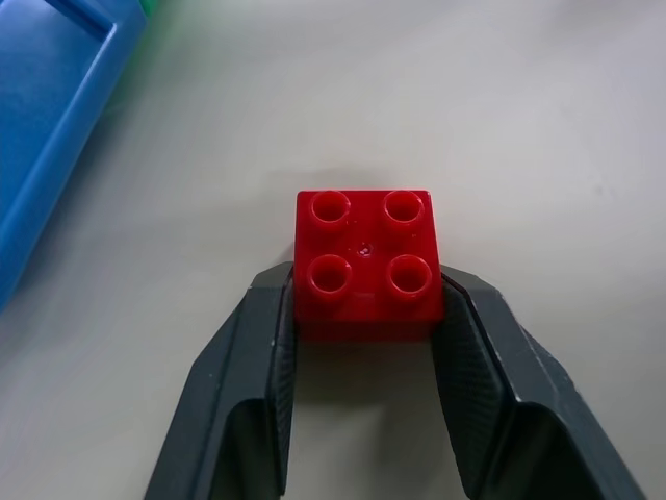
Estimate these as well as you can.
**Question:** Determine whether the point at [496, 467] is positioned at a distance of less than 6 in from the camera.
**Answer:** Yes

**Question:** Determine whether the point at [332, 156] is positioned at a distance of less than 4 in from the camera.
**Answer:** No

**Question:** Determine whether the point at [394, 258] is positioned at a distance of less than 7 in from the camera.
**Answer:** Yes

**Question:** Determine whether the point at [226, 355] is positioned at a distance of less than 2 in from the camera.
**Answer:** No

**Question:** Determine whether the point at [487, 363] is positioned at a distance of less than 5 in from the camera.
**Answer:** Yes

